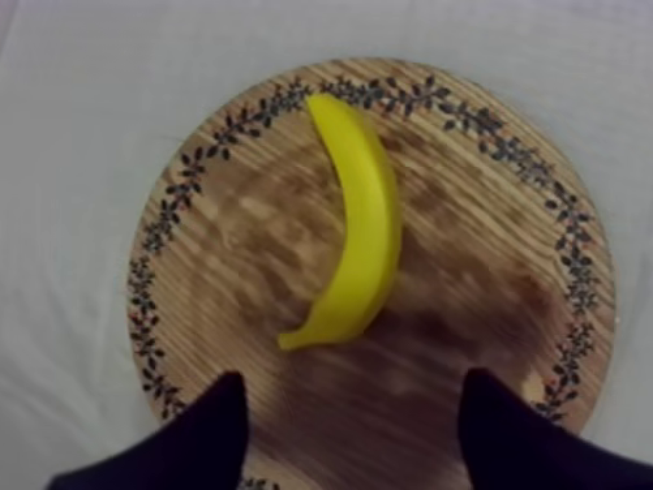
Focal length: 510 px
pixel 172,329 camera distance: 35.5 cm.
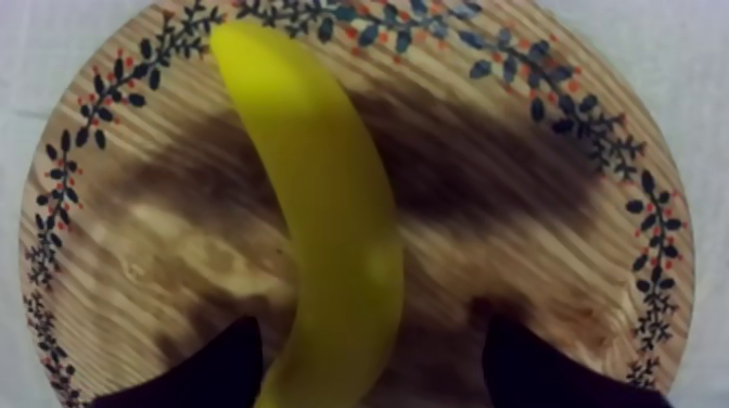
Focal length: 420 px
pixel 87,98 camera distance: 15.0 cm.
